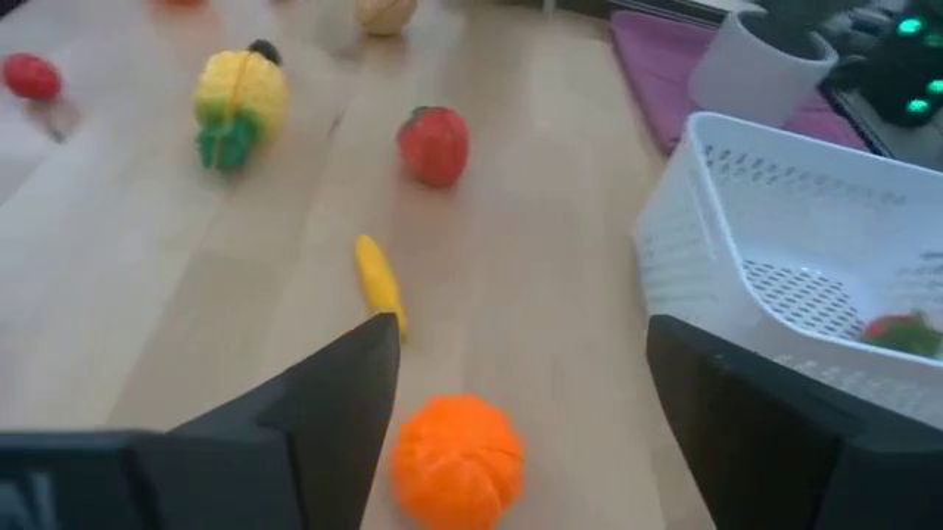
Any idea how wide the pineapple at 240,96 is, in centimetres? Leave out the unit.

5.1

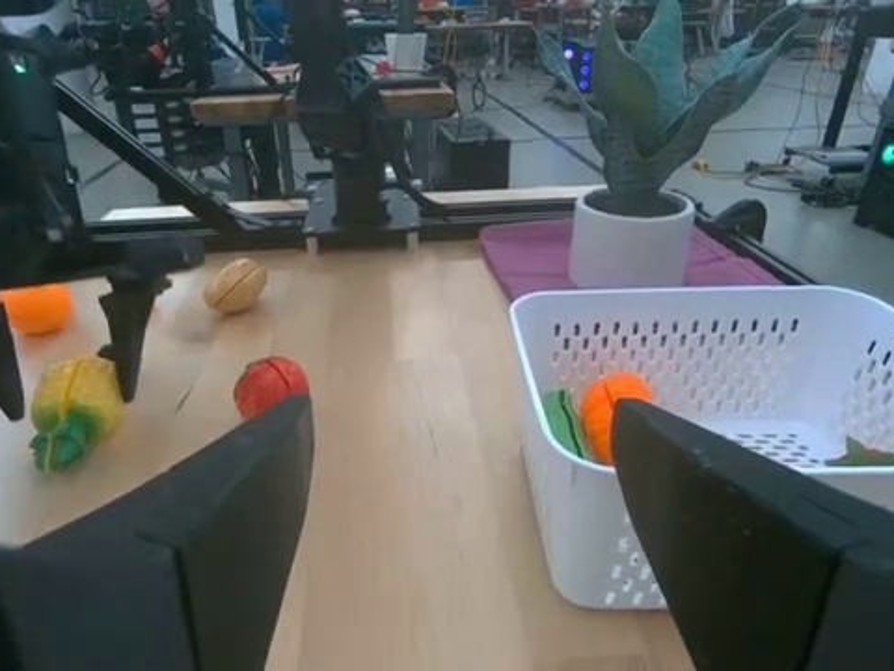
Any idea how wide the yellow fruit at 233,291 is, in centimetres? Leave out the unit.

5.2

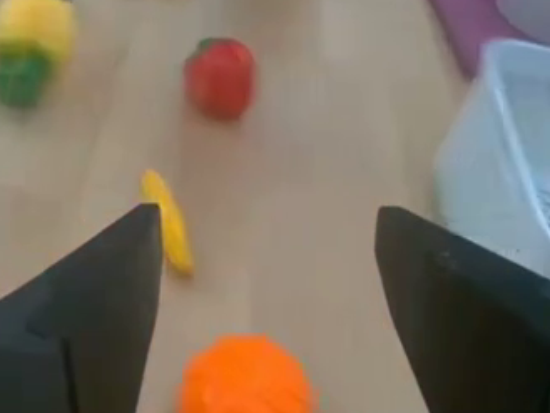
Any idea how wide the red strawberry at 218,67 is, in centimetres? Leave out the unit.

4.1

